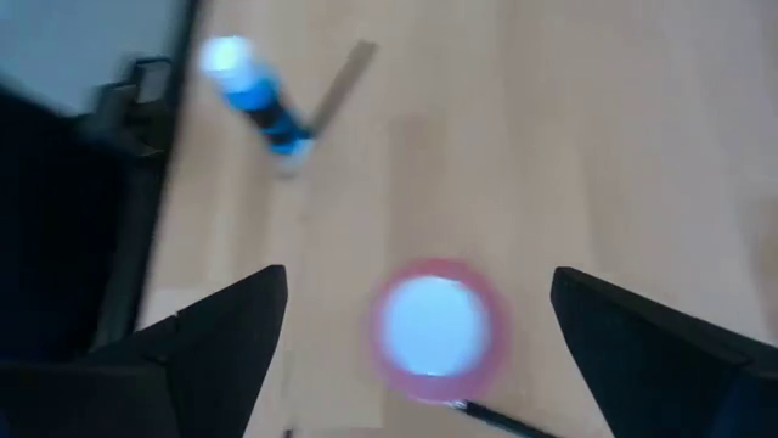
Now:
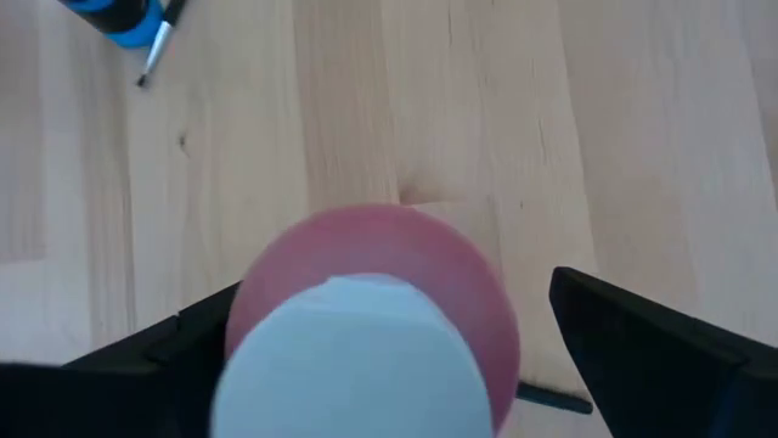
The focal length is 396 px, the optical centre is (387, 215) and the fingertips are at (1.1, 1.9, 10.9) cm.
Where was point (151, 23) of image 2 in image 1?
[300, 140]
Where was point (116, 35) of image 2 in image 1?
[277, 147]
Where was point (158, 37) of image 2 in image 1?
[303, 148]
